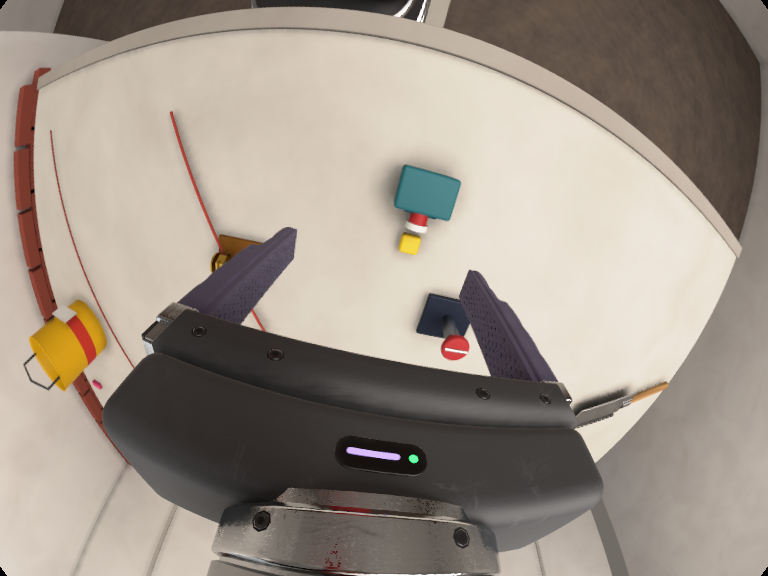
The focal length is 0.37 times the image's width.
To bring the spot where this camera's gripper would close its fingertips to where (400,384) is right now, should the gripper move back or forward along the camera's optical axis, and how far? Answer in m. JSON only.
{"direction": "back", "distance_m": 0.135}

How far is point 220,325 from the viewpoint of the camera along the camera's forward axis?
7.3 centimetres

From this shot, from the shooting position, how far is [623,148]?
0.341 m

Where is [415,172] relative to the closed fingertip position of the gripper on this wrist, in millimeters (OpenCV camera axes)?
(43, -131, 139)

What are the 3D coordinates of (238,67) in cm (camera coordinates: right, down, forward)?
(-22.7, -34.5, 31.2)

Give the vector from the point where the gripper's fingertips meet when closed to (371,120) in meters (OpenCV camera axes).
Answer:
(-0.016, -0.220, 0.152)

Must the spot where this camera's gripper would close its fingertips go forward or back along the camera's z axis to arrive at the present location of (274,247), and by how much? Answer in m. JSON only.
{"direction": "back", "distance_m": 0.049}

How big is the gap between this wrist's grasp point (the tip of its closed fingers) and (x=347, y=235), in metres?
0.246

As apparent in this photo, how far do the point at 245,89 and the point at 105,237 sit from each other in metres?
0.490

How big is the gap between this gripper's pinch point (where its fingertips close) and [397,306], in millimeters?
291

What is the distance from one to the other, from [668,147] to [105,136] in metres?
2.294

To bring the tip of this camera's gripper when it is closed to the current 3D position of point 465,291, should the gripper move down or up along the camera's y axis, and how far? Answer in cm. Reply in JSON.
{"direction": "down", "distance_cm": 2.1}

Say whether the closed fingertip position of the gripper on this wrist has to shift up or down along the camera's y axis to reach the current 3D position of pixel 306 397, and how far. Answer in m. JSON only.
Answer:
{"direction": "down", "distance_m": 0.044}

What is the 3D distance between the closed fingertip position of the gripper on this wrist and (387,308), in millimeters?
293

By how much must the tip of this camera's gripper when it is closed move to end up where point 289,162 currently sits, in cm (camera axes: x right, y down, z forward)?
(-14.0, -17.1, 18.0)

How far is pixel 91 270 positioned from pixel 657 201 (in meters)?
1.350

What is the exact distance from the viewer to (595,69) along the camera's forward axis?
0.784m

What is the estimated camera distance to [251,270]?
12.8cm

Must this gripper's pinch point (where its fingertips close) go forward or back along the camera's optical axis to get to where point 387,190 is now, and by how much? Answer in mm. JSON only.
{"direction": "forward", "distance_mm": 198}

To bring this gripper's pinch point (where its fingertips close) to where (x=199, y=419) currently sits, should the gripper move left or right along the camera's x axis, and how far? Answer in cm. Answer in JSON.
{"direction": "left", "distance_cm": 3.5}
